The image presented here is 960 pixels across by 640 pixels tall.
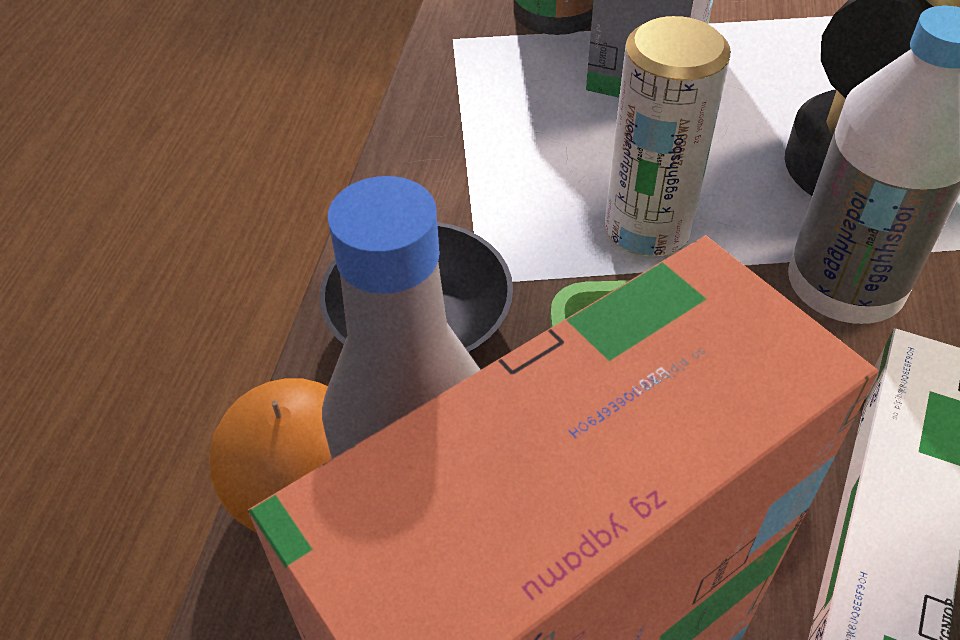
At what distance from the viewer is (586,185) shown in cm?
60.7

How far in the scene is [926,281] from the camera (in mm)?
550

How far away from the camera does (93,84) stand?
2026 millimetres

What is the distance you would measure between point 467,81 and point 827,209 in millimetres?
291

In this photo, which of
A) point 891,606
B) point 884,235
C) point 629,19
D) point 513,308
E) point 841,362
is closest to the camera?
point 841,362

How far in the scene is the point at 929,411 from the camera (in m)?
0.446

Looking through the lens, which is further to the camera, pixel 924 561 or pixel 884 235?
pixel 884 235

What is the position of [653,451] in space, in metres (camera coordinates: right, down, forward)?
(0.045, 0.034, 0.245)

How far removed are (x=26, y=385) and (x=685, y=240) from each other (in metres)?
1.282

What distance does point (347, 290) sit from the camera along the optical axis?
10.70 inches

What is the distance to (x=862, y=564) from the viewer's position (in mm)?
397

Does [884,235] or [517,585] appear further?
[884,235]

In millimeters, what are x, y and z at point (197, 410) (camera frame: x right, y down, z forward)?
(-442, 142, 1473)

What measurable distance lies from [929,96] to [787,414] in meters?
0.253

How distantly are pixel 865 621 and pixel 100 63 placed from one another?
2.081 m

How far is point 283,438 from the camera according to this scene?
0.407 metres

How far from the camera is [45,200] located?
1.791m

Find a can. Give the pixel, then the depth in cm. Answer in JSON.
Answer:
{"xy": [664, 132], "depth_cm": 49.0}
